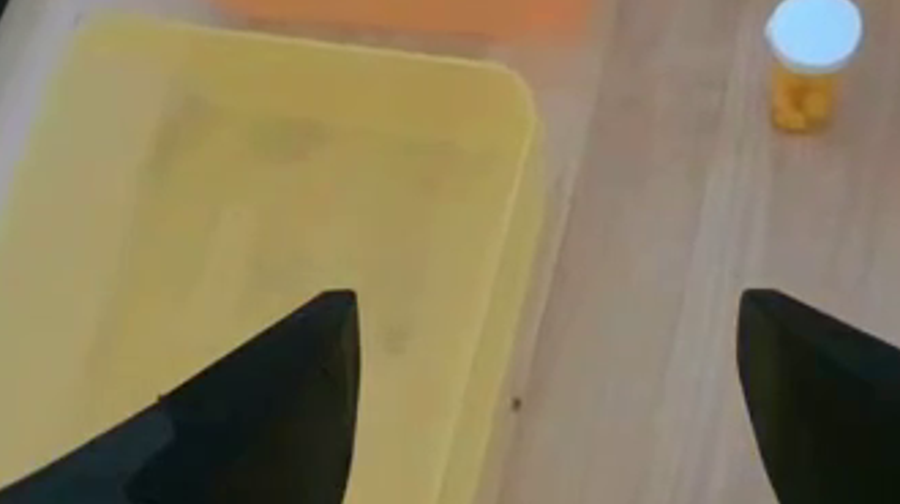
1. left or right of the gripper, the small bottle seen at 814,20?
Right.
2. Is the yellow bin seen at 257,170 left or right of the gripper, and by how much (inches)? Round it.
4 in left.
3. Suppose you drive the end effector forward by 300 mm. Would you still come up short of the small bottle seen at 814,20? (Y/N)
N.
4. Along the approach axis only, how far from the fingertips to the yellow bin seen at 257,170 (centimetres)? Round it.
25 cm.
